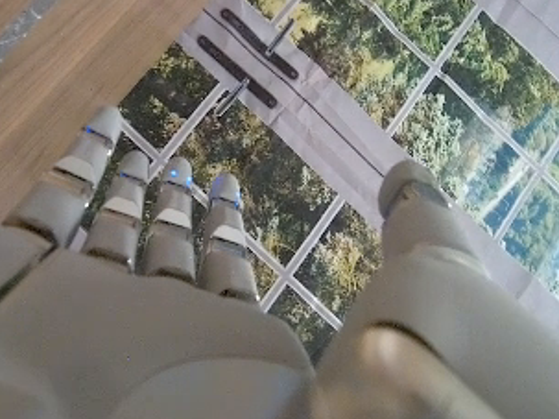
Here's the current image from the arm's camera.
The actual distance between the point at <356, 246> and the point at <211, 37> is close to 30 cm.
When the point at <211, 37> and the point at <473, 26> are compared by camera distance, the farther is the point at <473, 26>.
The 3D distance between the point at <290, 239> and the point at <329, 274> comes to 6 cm.
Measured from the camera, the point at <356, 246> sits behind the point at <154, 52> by 9 cm.
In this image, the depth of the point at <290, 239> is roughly 51 cm.
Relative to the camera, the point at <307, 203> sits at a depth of 52 cm.
